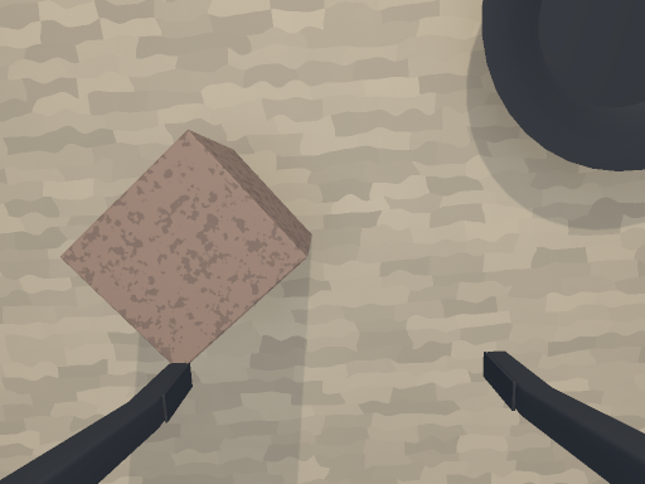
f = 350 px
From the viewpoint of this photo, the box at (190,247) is 13.6 centimeters away.
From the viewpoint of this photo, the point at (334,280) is 21.0 centimeters away.
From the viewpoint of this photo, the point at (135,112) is 19.5 centimeters away.
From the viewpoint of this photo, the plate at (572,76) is 18.9 centimeters away.
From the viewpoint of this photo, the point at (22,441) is 22.5 centimeters away.
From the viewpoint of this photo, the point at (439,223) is 20.5 centimeters away.
